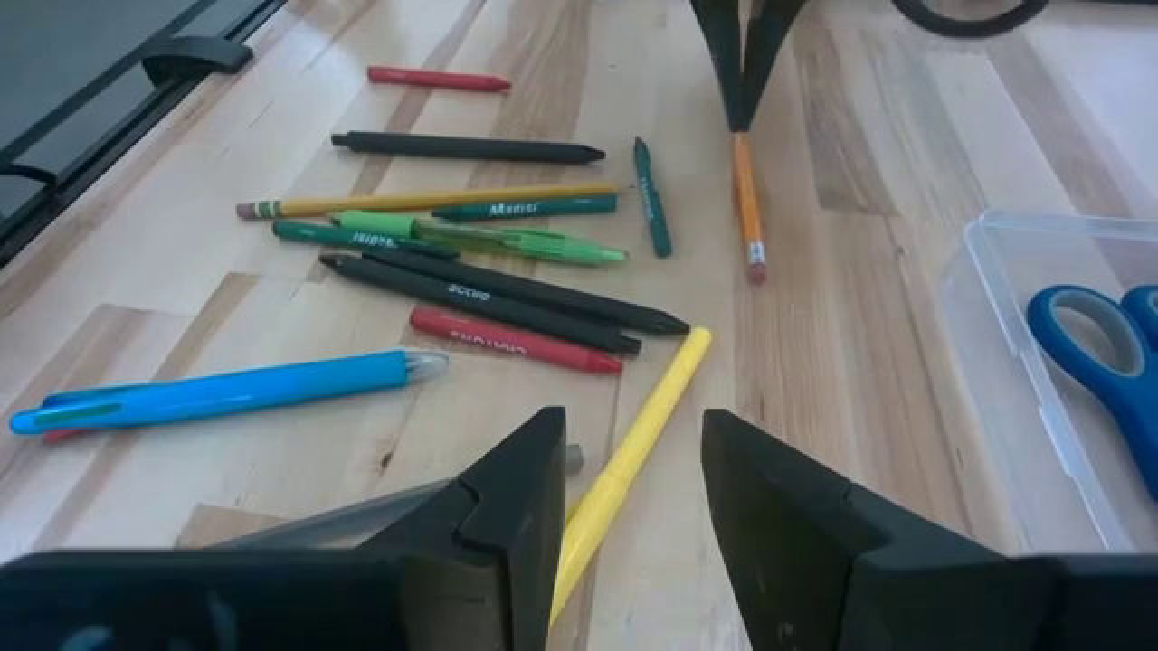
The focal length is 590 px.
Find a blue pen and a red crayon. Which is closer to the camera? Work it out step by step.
Blue pen: pixel (236, 389), depth ≈ 20.9 cm
Red crayon: pixel (516, 340), depth ≈ 23.2 cm
Depths: 20.9 < 23.2
Closer to the camera: blue pen
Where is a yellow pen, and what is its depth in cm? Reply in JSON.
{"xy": [625, 474], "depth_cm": 19.7}
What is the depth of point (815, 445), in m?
0.212
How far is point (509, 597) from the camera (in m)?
0.060
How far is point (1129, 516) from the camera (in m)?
0.198
